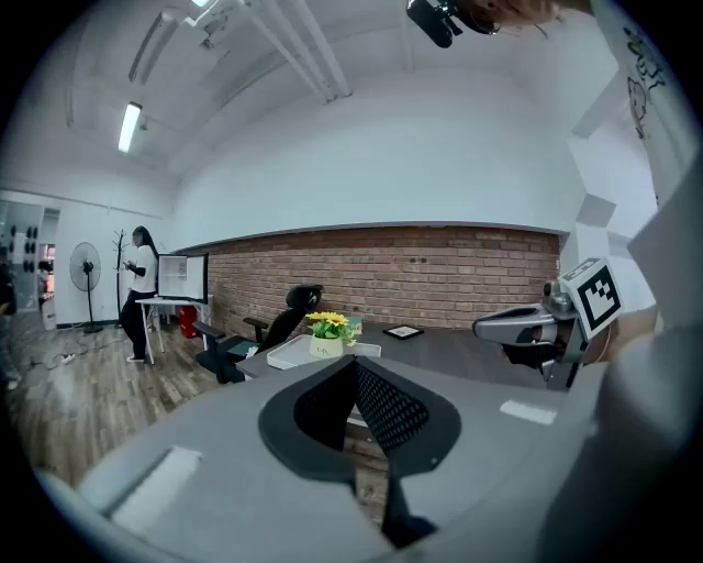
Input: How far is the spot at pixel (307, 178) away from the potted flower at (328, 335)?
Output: 1183 millimetres.
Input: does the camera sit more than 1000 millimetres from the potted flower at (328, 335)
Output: No.
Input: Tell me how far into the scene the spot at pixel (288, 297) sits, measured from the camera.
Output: 860 millimetres.
